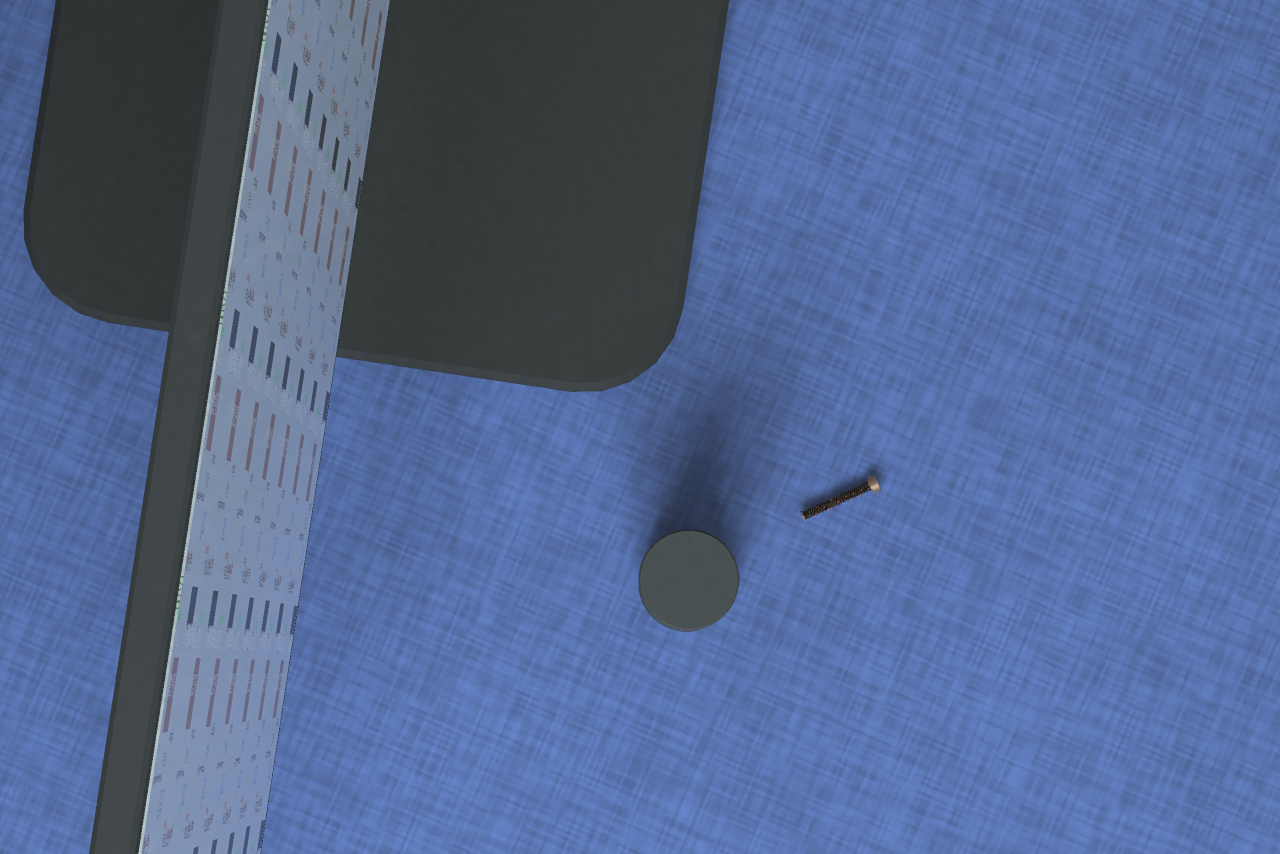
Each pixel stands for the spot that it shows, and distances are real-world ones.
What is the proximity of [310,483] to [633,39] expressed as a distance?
175 millimetres

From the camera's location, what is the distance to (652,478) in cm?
145.9

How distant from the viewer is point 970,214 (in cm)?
146.2

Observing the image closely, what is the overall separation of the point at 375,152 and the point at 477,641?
0.418 feet

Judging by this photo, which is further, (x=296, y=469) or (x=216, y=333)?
(x=296, y=469)

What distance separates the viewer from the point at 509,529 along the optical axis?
4.785ft

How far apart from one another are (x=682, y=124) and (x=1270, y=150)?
0.15 m

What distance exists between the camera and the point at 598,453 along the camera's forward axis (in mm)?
1459

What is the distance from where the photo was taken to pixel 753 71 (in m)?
1.46

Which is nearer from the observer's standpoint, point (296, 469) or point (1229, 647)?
point (296, 469)

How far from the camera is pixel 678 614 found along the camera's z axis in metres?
1.40

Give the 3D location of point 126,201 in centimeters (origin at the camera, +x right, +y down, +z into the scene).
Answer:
(-13.1, -5.7, 145.2)

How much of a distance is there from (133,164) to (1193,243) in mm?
272

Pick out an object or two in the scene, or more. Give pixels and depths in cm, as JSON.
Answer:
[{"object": "bolt", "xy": [843, 497], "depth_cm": 145.5}]

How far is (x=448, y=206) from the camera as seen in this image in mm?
1452

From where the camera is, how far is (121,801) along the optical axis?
1.01 m

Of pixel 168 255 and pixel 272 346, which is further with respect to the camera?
pixel 168 255

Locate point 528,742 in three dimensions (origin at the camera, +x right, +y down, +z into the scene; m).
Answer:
(-0.028, 0.081, 1.456)
